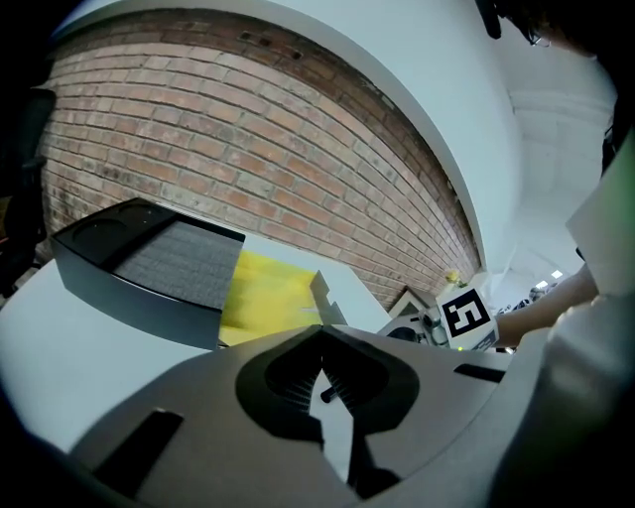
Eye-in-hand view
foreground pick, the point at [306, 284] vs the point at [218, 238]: the point at [218, 238]
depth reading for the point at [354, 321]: 13.5 inches
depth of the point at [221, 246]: 9.3 inches
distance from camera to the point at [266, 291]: 11.1 inches
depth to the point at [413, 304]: 35.8 inches
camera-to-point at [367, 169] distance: 20.4 inches
